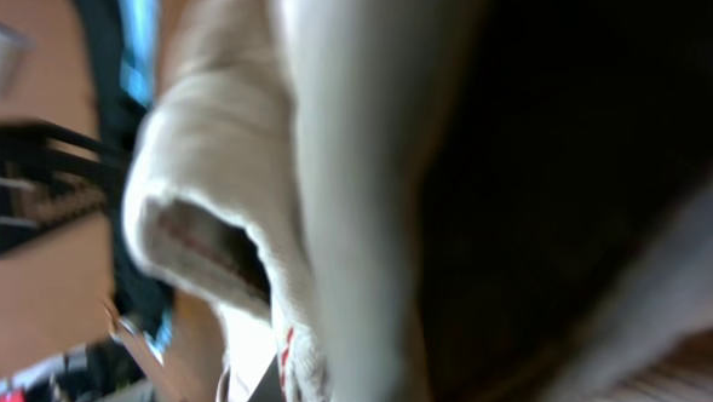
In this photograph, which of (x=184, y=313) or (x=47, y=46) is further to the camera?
(x=47, y=46)

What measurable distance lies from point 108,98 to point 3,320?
0.444m

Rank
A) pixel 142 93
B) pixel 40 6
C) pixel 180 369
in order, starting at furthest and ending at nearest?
1. pixel 40 6
2. pixel 180 369
3. pixel 142 93

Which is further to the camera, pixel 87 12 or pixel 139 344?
pixel 139 344

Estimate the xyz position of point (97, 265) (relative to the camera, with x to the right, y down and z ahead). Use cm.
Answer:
(-48.2, 12.0, 70.7)

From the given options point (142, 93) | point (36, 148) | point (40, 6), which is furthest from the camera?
point (40, 6)

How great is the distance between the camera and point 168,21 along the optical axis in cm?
44.6

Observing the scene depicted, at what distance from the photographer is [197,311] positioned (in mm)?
501

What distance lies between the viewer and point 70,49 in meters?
0.701

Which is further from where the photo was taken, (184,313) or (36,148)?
(184,313)

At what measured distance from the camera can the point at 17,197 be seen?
206mm

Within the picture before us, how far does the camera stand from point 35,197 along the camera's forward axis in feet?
0.693

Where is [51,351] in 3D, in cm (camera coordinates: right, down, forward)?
(-58.2, 28.8, 71.8)

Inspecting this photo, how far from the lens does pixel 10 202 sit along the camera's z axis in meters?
0.204

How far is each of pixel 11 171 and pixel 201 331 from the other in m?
0.349

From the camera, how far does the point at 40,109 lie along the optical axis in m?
0.680

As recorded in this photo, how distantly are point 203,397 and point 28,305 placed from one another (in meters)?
0.413

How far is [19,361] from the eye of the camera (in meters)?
0.691

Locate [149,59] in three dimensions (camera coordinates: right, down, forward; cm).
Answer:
(-26.9, -18.3, 49.9)

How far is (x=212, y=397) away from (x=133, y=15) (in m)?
0.514

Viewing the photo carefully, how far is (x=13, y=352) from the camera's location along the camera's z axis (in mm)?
682

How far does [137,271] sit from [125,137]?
0.196 meters

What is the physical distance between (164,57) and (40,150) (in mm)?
299
